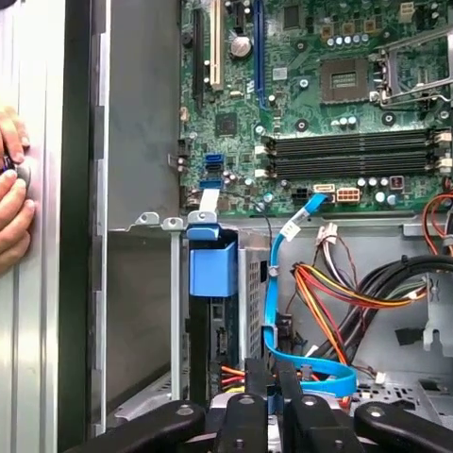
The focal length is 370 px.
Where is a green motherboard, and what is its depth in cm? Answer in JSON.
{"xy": [283, 123], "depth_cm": 34.7}
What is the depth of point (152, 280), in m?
0.320
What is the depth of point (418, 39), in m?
0.308
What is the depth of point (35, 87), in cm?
43.8
